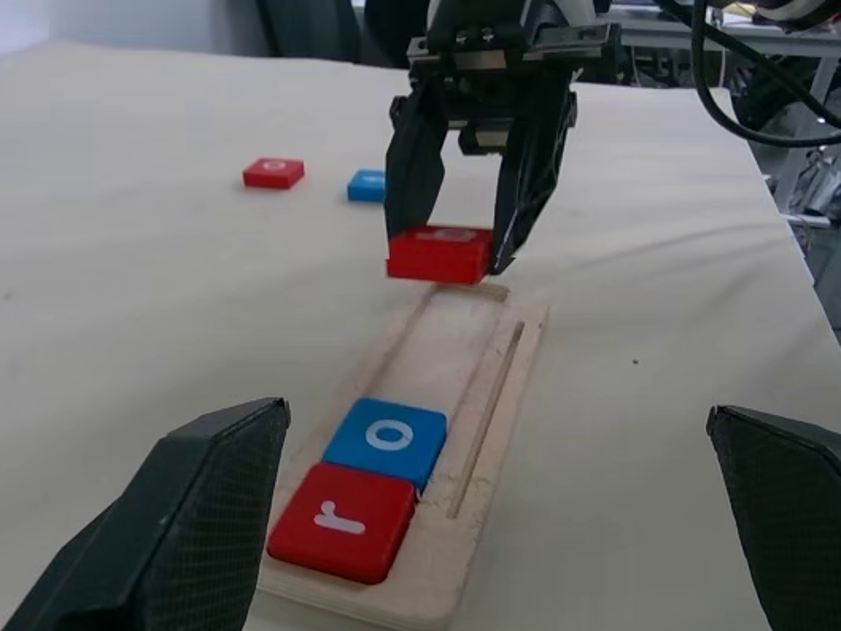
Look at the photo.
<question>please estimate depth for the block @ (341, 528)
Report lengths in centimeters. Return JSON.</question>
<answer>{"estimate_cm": 17.4}</answer>
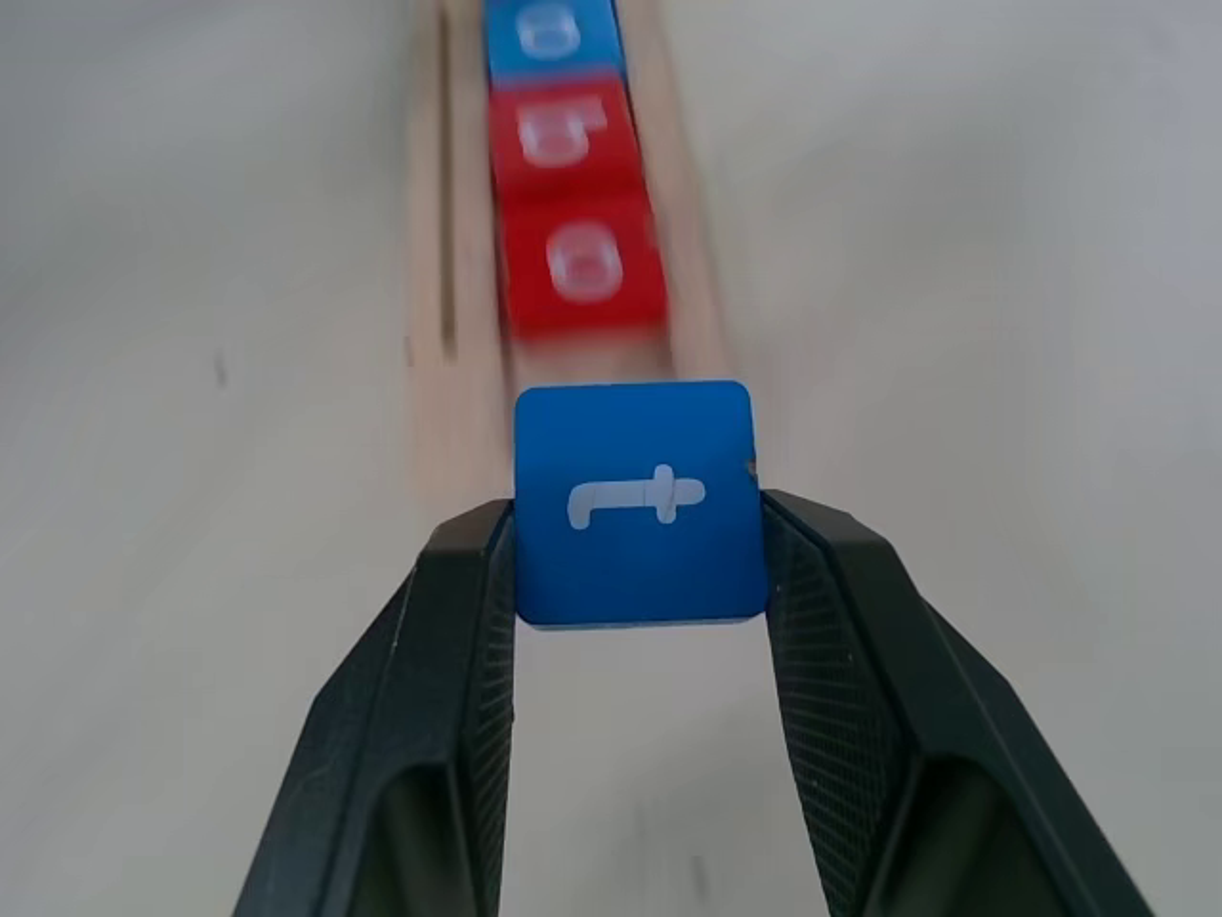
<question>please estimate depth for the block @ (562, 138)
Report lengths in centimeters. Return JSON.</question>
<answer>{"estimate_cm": 16.6}</answer>
